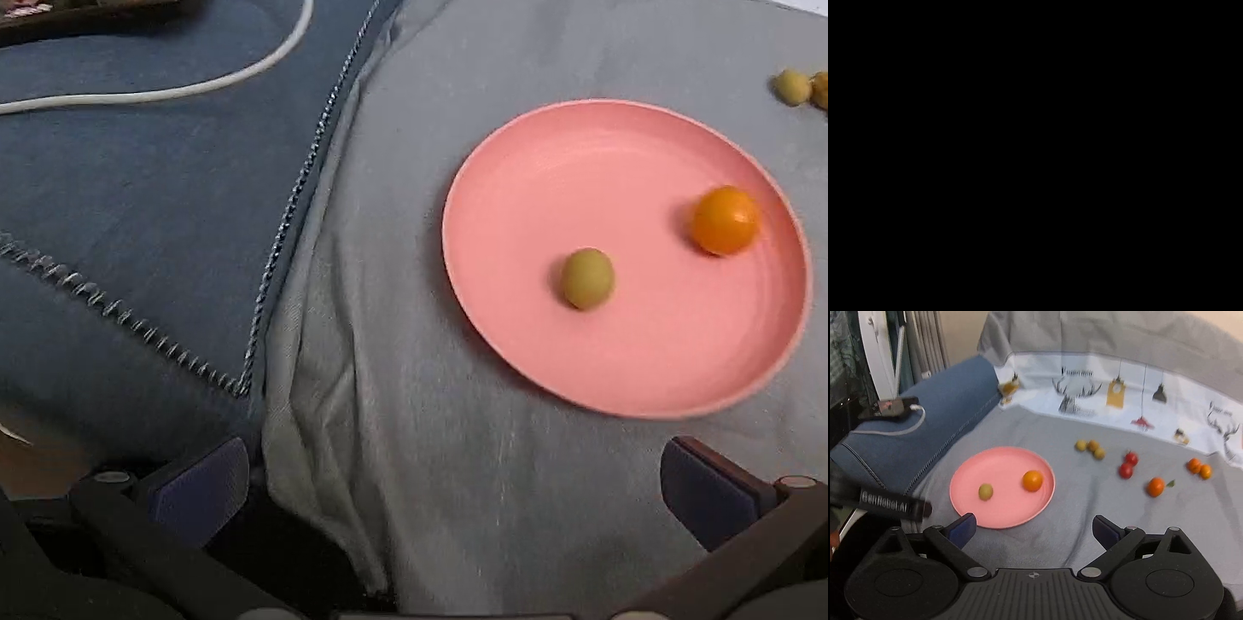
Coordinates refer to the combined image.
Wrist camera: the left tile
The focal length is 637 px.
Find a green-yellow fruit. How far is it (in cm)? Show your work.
Position in the image: (588, 277)
Edge pixels: (586, 248), (586, 311)
Apparent size = 311 - 248 = 63 px
Actual size ≈ 3.2 cm
Distance = focal length · actual size / apparent size = 637 · 3.2 / 63 = 32.4 cm
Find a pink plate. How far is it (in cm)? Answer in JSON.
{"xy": [646, 366], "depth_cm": 30.4}
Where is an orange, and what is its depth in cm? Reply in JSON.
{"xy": [725, 221], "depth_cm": 31.7}
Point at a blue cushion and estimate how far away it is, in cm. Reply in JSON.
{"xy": [134, 195], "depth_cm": 20.7}
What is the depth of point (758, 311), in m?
0.31
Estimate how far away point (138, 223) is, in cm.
20.7
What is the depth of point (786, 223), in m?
0.33
